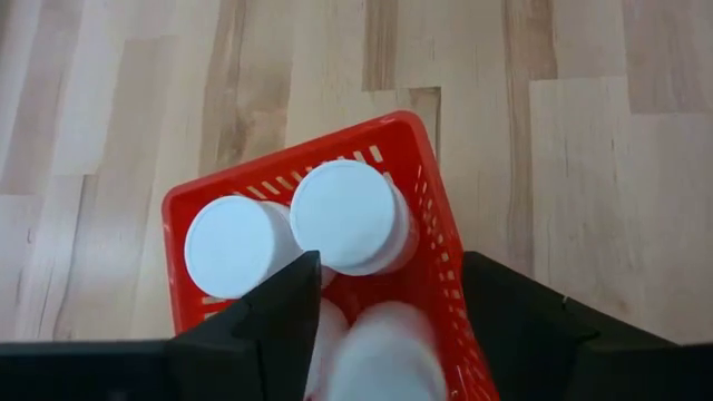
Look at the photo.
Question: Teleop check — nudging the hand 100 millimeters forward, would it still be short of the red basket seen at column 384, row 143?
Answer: no

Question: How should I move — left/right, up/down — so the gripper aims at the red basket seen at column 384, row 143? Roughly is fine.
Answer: Translate 0 millimeters left and 29 millimeters up.

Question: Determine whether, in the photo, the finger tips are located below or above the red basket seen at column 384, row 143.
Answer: In the photo, the finger tips are below the red basket seen at column 384, row 143.

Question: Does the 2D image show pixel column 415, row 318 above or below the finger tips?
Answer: Pixel column 415, row 318 appears below the finger tips in the 2D image.

